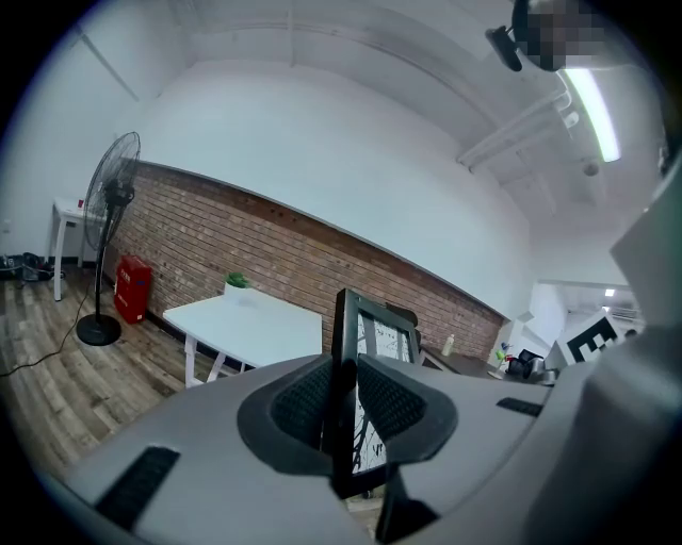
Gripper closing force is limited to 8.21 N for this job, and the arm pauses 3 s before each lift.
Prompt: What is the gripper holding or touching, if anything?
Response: The gripper is holding a dark-framed panel with a black and white pattern between its two fingers.

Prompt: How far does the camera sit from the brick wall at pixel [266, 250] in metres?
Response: 1.174

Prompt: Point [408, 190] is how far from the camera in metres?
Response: 1.222

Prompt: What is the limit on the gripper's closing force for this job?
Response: The gripper's closing force is limited to 8.21 N.

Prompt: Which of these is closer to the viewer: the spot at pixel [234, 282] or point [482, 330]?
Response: spot at pixel [234, 282]

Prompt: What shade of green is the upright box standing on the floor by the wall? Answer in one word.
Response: Red

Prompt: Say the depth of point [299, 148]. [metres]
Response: 1.055

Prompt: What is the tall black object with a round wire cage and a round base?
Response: It is a standing pedestal fan.

